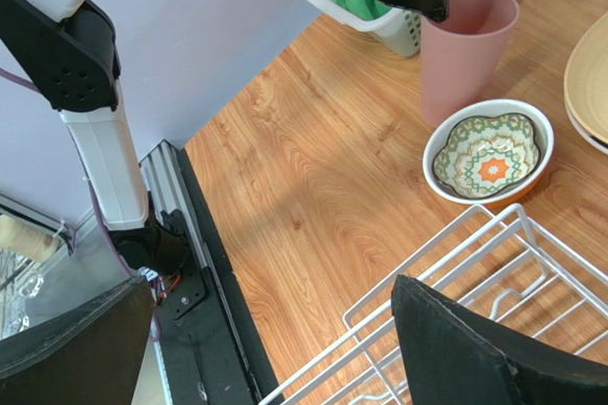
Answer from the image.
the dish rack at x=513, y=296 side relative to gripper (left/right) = right
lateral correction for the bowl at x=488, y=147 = right
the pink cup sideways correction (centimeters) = 17.7 to the right
